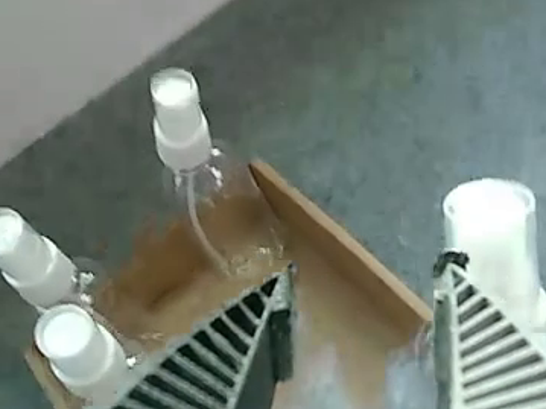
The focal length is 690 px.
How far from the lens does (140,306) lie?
0.38 m

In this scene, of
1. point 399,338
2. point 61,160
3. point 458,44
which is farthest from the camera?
point 61,160

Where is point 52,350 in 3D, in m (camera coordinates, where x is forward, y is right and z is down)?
(0.218, -0.068, 0.045)

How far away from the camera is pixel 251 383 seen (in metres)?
0.11

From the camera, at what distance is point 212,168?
0.31 m

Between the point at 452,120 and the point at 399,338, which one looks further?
the point at 452,120

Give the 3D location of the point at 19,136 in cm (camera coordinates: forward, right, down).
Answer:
(47.2, -17.0, -4.6)

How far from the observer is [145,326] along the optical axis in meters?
0.38

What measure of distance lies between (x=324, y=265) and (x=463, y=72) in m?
0.15

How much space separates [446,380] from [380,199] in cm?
29.0

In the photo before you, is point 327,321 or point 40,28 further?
point 40,28

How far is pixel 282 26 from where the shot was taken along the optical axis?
48.0 centimetres

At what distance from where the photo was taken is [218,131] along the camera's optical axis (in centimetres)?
44.5

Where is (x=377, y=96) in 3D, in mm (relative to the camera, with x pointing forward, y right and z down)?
(426, 66, -68)

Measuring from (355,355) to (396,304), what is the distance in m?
0.04

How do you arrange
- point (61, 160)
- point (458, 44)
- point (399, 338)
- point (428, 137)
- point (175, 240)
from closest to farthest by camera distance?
point (399, 338) → point (175, 240) → point (428, 137) → point (458, 44) → point (61, 160)

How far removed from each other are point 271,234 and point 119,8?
0.19 meters

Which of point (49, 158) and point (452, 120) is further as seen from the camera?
point (49, 158)

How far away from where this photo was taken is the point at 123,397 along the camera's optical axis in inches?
3.90

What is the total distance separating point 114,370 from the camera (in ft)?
0.80

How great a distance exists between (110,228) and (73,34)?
0.13 metres

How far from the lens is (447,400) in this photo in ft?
0.32

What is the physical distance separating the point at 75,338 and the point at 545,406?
6.41 inches
